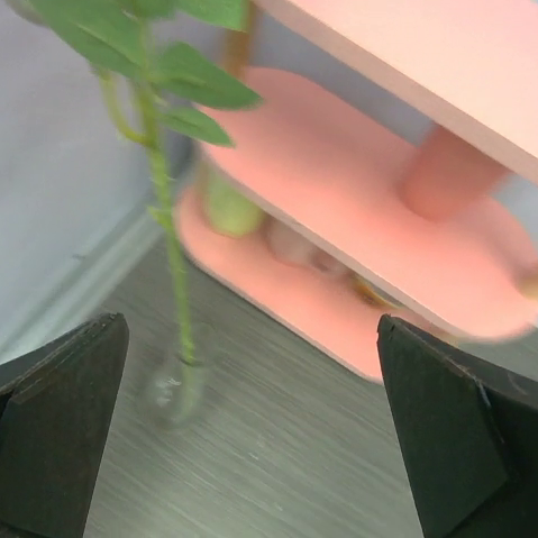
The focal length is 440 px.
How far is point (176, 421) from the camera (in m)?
0.469
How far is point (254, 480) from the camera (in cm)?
46.7
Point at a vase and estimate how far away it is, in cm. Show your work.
Position in the image: (174, 394)
Endpoints: (156, 368), (207, 382)
Size in pixels = √((207 - 156)² + (382 - 368)²) = 53 px
Real size ≈ 5.9 cm
Depth = focal length · real size / size in pixels = 440 · 5.9 / 53 = 49.0 cm
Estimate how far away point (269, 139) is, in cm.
43.2
